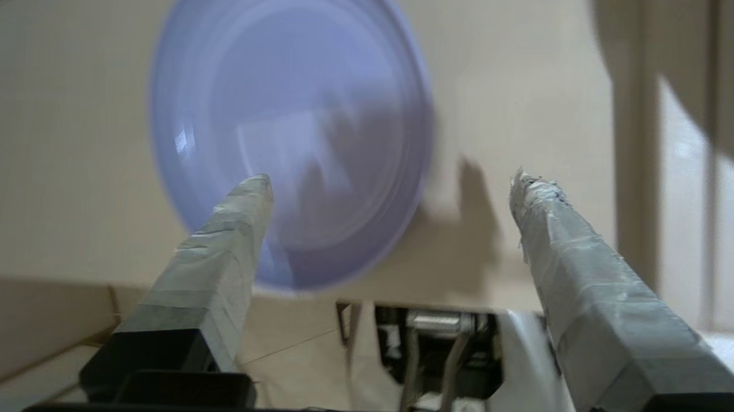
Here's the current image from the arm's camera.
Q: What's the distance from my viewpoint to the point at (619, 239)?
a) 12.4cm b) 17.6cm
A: b) 17.6cm
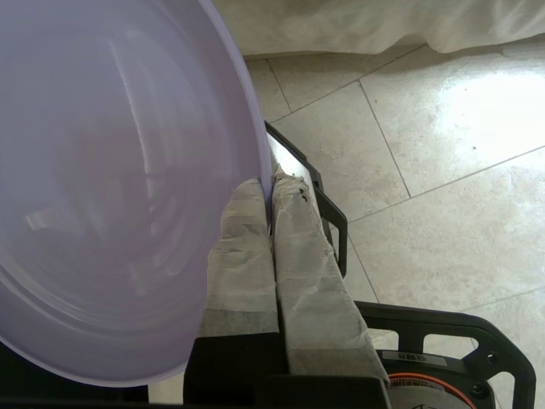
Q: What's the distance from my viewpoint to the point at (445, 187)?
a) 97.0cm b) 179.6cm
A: a) 97.0cm
